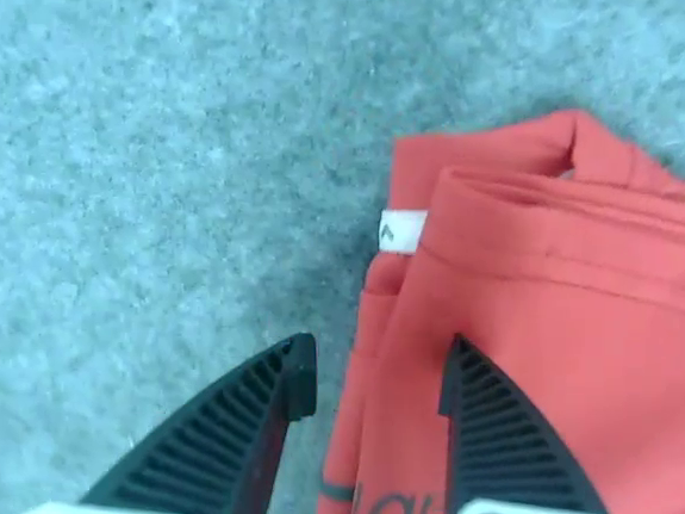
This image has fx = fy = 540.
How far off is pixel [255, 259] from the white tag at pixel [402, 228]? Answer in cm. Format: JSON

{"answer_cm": 4.3}

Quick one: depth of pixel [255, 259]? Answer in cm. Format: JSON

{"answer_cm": 15.3}

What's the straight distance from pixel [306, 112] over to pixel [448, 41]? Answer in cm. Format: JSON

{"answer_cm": 4.6}

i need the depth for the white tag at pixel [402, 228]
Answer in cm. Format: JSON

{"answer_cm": 14.2}

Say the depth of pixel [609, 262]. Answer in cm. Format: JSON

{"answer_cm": 13.3}

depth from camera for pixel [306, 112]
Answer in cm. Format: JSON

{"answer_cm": 15.3}

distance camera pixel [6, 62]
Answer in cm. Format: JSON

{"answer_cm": 15.1}

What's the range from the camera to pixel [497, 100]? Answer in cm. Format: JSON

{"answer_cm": 15.5}

